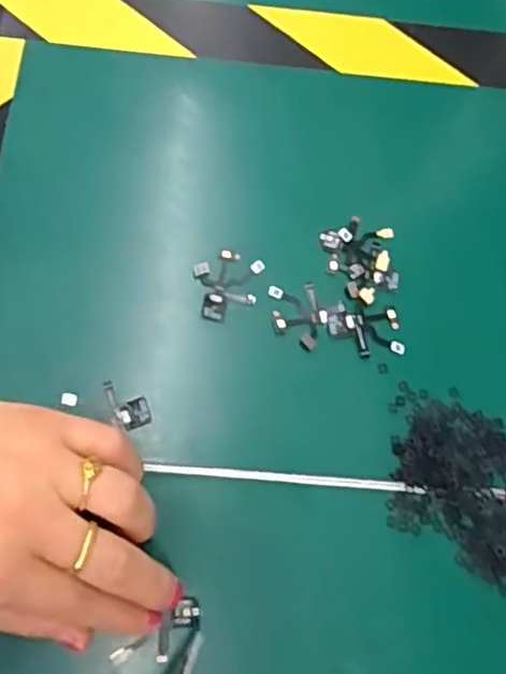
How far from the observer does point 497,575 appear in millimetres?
315

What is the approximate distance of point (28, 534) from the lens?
23.9 centimetres

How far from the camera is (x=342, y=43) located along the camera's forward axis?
0.363 meters

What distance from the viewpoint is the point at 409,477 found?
315 millimetres

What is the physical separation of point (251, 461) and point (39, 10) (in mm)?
259

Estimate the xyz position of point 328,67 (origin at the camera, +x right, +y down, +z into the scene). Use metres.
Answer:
(0.042, -0.152, 0.361)

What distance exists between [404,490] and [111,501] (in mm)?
132

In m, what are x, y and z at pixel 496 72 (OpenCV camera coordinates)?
(0.142, -0.157, 0.385)

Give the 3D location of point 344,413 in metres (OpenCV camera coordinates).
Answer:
(0.040, 0.031, 0.320)

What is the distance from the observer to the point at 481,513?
319 mm

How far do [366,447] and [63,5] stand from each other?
0.907 ft

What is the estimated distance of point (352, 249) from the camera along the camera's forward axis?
0.335 m

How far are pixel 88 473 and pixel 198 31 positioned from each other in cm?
24.2

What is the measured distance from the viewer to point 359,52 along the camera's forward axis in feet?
1.192

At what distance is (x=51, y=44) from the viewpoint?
0.337m

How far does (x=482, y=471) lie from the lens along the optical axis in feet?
1.058
